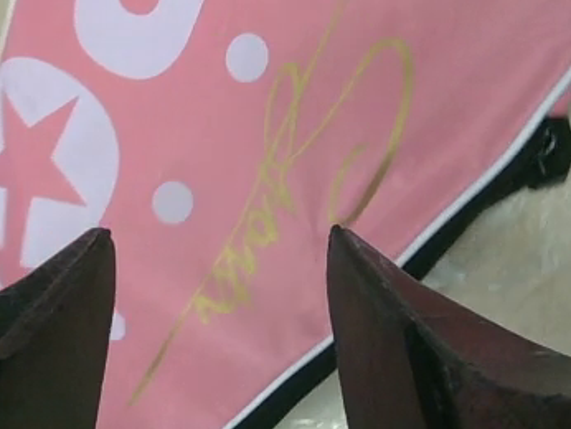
Given the spot at pixel (464,198) and the spot at pixel (172,150), return the one closer to the camera.
A) the spot at pixel (172,150)
B) the spot at pixel (464,198)
B)

How far into the scene is the spot at pixel (48,367), counting from the camera?
A) 9 centimeters
B) 5 centimeters
C) 16 centimeters
A)

Estimate the camera's range to the spot at pixel (91,400).
A) 12 centimeters
B) 21 centimeters
A)

What's the camera's distance to the spot at pixel (342,182)?
A) 23 centimeters
B) 12 centimeters
C) 6 centimeters
A)

